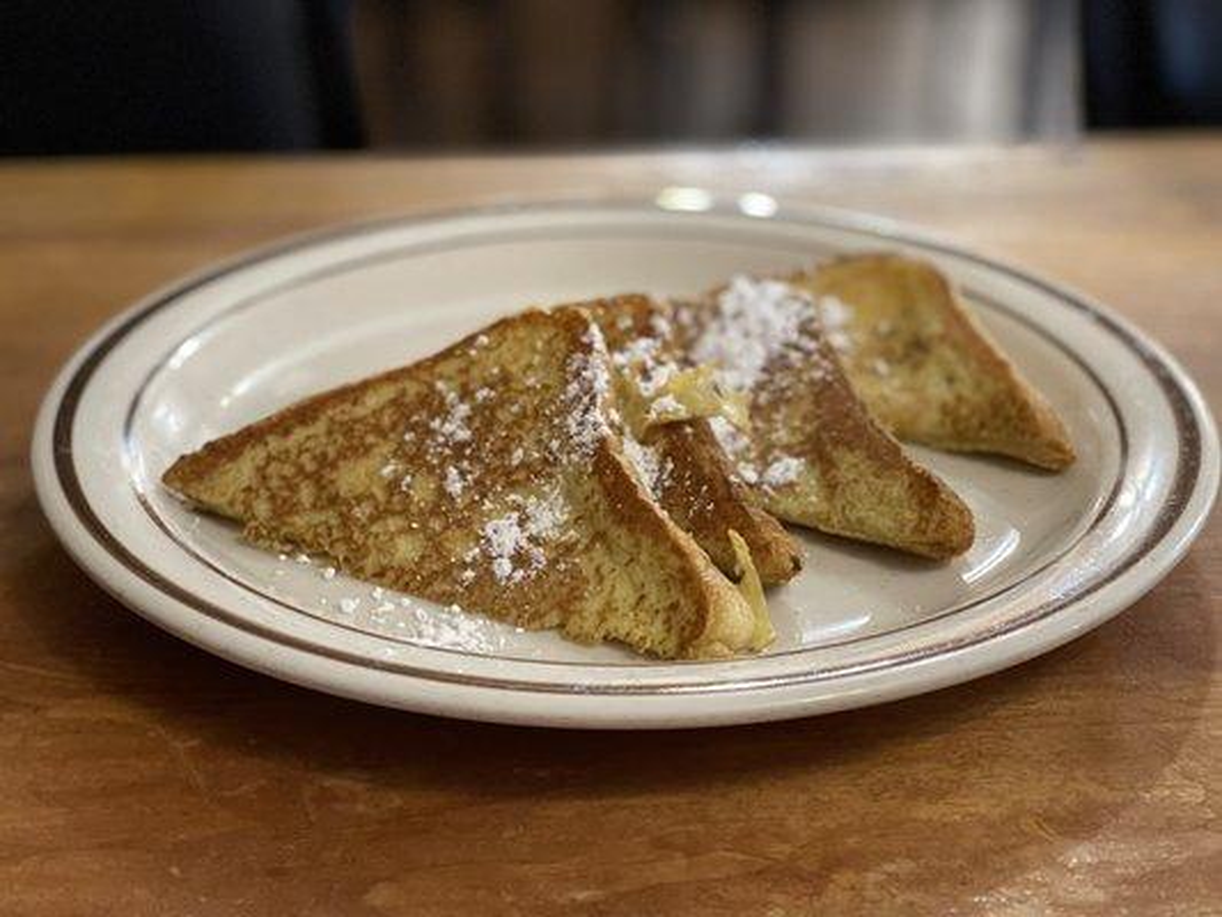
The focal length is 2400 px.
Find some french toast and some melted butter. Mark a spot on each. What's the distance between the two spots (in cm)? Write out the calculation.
French toast: pixel (484, 494), depth ≈ 53.9 cm
Melted butter: pixel (753, 592), depth ≈ 51.4 cm
Difference in the image plane ≈ 6.2 cm
Depth difference = 53.9 - 51.4 = 2.5 cm
Total distance = √(difference in the image plane² + depth difference²) = √(6.2² + 2.5²) = 6.7 cm
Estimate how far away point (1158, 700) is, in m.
0.51
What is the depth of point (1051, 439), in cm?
57.8
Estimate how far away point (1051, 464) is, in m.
0.58
